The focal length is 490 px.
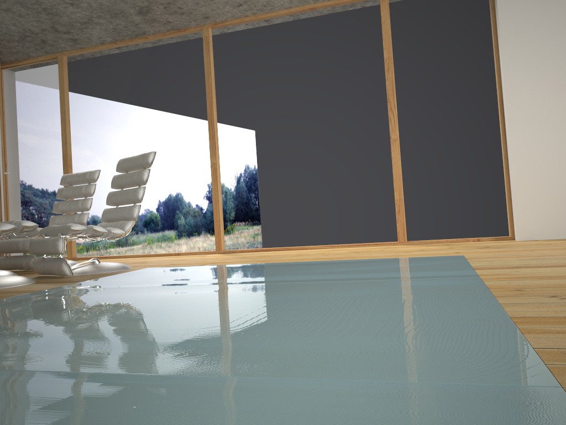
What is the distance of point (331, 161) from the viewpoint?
4854 millimetres

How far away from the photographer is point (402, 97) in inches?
184

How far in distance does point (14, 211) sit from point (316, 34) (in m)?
4.33

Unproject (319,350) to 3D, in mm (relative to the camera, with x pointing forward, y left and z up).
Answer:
(1203, -89, -375)

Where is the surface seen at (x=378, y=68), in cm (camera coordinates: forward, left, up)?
(474, -93, 125)

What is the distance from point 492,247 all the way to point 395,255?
2.71ft

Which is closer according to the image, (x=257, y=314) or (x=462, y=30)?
(x=257, y=314)

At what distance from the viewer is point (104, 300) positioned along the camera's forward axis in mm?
2293

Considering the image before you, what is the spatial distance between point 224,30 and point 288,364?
4685mm

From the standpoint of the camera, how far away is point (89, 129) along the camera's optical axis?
223 inches

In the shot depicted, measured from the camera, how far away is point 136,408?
2.95ft

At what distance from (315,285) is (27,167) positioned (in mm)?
20018

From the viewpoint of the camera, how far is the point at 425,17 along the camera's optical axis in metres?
4.63

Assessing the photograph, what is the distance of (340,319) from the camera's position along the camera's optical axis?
1549 millimetres

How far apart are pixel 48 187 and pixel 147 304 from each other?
2023cm

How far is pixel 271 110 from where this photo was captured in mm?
5044

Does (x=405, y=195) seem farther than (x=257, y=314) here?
Yes

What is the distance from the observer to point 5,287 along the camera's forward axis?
3.13m

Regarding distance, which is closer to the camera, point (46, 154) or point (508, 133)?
point (508, 133)

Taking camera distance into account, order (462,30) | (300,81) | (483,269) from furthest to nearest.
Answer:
1. (300,81)
2. (462,30)
3. (483,269)

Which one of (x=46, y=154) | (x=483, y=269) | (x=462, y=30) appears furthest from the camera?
(x=46, y=154)

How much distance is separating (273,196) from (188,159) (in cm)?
105

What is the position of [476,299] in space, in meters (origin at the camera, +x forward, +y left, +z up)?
(1.72, -0.68, -0.36)
